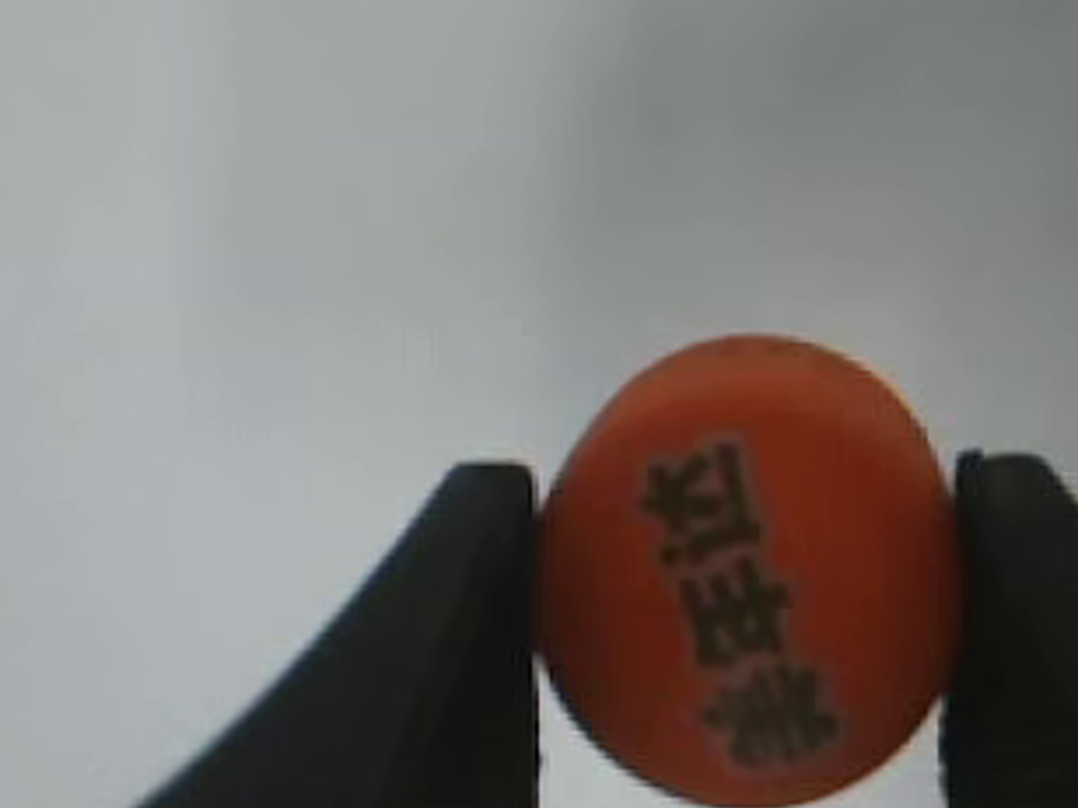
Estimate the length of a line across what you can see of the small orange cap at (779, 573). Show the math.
Real span ≈ 2.6 cm
Edges: (540, 573), (957, 573)
Apparent span = 957 - 540 = 417 px
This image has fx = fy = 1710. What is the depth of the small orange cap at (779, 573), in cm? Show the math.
Depth = focal length × real span / apparent span = 1710 × 2.6 / 417 = 10.7 cm
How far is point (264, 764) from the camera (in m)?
0.081
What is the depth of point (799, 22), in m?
0.155
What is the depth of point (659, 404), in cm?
11.0
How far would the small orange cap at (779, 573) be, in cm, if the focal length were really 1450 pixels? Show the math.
Depth = focal length × real span / apparent span = 1450 × 2.6 / 417 = 9.0 cm
